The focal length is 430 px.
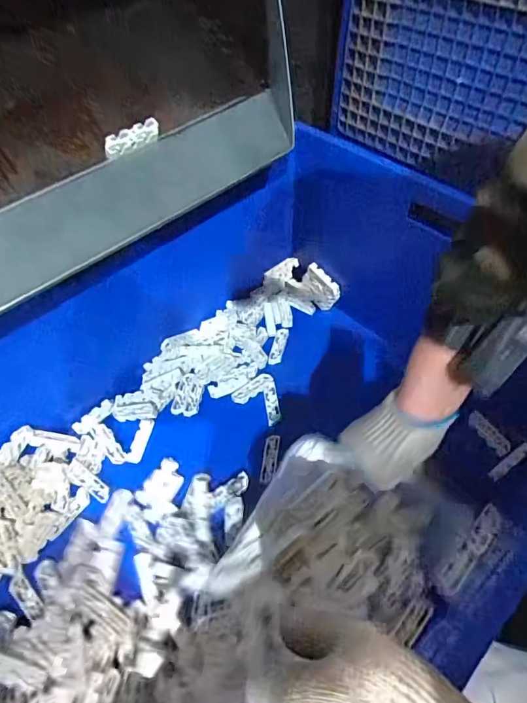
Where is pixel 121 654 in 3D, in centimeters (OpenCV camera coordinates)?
(-17.2, 36.8, 51.9)

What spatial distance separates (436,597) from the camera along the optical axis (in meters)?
0.456

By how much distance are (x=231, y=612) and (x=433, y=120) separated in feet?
2.234

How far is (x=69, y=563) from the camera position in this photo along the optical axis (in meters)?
0.602

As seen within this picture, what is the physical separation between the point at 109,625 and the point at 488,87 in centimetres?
80.0

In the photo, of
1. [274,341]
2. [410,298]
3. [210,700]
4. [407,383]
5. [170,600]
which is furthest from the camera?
[274,341]

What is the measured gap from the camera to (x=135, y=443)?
70.3cm

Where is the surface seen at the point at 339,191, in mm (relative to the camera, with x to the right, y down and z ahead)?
(128, -270, 723)

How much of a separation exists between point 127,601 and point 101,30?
0.871 metres

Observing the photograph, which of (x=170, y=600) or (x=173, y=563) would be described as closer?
(x=170, y=600)

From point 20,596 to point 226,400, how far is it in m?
0.405

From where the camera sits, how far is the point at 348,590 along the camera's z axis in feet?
1.513

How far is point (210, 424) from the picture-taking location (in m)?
0.766

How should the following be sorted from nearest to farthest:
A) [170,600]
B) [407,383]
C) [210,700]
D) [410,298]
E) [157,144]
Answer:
[407,383], [210,700], [170,600], [157,144], [410,298]

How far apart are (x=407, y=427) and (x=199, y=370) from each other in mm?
463

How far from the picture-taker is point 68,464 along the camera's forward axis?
2.272 feet

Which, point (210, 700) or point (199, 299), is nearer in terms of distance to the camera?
point (210, 700)

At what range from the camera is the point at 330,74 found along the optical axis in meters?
0.730

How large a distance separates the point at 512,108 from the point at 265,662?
69.4 cm

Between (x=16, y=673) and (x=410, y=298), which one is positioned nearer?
(x=16, y=673)

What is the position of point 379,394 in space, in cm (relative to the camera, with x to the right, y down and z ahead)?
(21.8, 8.1, 80.3)

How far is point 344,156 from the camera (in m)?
0.657

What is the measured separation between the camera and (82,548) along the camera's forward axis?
24.29 inches
